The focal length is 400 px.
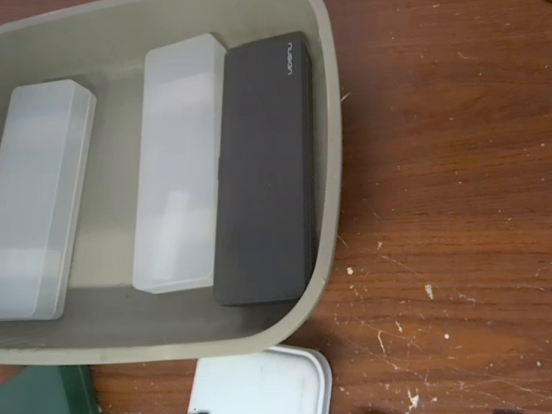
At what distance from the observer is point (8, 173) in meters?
0.392

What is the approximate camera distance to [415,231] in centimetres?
28.5

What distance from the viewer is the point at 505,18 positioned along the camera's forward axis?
0.307 m

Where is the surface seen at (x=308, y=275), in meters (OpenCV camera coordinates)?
(0.024, 0.043, 0.269)

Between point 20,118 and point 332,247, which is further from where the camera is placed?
point 20,118

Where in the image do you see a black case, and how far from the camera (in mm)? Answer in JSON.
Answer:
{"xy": [266, 172], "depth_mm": 302}

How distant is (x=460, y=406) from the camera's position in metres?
0.246

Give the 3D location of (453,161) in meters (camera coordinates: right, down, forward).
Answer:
(0.136, -0.032, 0.290)

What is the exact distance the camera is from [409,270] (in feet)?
0.917

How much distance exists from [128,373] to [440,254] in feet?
0.832

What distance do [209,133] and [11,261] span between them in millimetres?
193

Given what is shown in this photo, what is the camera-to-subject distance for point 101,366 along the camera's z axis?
0.340 meters

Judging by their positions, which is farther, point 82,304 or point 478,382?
point 82,304

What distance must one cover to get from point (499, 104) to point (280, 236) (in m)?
0.191

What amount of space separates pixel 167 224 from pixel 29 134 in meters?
0.175

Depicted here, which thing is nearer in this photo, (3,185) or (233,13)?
(233,13)

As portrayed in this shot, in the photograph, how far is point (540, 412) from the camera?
9.05 inches

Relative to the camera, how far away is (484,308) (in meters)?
0.256
